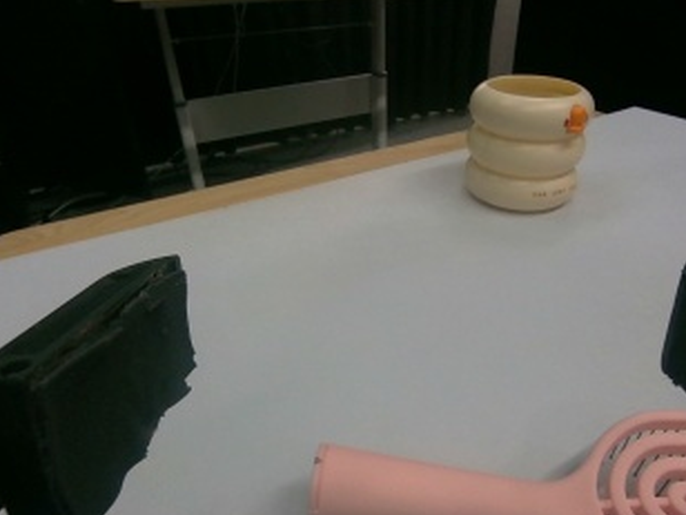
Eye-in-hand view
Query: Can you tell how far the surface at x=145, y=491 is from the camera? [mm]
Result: 220 mm
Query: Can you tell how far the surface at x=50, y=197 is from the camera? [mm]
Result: 1927 mm
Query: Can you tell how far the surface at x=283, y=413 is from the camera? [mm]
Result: 251 mm
